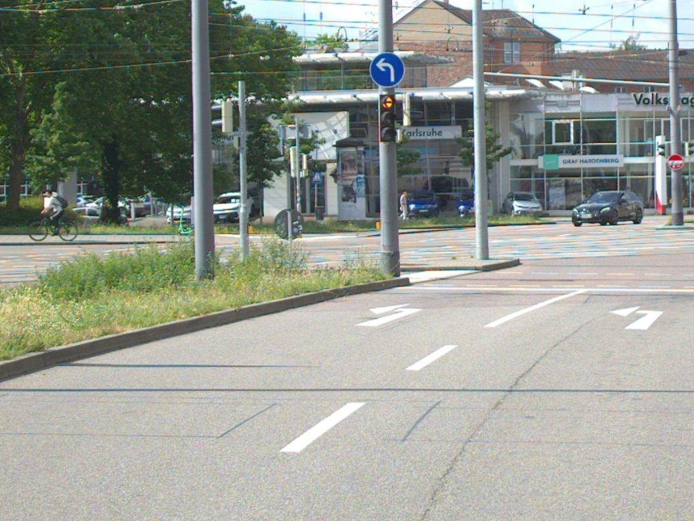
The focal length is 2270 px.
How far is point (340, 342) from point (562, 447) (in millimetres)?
8821

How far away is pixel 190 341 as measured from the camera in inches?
860

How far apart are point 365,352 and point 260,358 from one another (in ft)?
4.39

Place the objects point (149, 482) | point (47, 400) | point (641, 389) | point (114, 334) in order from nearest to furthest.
point (149, 482) < point (47, 400) < point (641, 389) < point (114, 334)

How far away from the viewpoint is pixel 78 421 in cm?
1463

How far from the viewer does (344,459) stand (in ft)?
41.9

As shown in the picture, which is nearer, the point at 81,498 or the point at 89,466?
the point at 81,498

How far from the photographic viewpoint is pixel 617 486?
1159 centimetres

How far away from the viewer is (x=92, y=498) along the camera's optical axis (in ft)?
36.7

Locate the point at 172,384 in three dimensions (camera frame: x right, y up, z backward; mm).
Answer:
(-1316, -929, -17211)

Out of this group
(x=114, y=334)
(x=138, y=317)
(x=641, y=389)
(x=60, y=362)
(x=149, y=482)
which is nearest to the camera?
(x=149, y=482)

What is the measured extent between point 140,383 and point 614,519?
23.5 ft

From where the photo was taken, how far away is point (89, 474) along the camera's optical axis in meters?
12.1

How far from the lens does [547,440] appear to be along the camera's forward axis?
44.8ft

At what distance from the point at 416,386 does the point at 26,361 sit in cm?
322

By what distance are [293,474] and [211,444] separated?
155 centimetres

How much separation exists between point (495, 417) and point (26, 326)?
27.2ft

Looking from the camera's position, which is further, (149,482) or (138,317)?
(138,317)

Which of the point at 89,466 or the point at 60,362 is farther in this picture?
the point at 60,362

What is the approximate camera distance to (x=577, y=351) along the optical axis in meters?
21.0

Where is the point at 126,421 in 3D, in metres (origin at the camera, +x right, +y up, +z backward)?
(-1.42, -1.02, -14.64)

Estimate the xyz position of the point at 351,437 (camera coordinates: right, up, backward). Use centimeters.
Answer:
(3, -107, -1387)

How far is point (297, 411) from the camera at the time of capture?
1526cm
